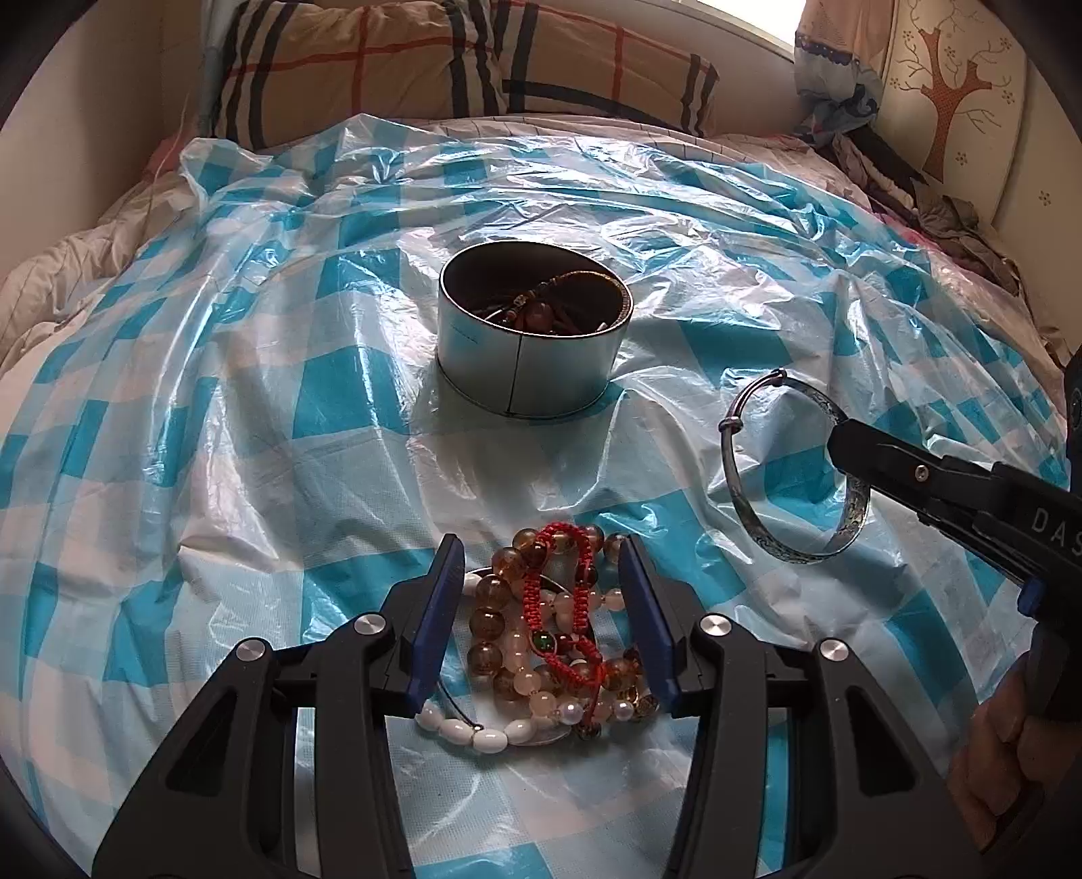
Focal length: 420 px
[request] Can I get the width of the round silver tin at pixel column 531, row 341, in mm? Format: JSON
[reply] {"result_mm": 87}
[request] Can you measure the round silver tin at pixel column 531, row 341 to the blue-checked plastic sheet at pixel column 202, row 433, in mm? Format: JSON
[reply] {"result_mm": 164}
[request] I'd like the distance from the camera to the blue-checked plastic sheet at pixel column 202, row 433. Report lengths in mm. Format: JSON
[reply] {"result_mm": 153}
